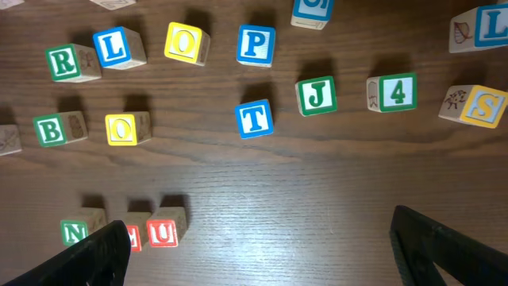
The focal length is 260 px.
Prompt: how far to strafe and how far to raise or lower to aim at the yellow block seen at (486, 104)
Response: 18.9cm right, then 1.3cm up

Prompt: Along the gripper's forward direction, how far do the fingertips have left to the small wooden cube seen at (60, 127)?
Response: Roughly 15.8cm

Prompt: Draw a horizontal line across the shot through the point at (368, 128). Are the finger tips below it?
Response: Yes

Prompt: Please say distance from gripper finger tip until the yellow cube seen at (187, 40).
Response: Roughly 18.4cm

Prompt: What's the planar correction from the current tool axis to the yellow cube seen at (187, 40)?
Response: 5.6cm left, then 5.8cm up

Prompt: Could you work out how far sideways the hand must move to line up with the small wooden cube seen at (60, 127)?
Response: 18.7cm left

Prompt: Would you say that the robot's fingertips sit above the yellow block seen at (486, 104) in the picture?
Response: No

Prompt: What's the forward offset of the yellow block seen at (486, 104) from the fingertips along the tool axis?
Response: Roughly 13.0cm

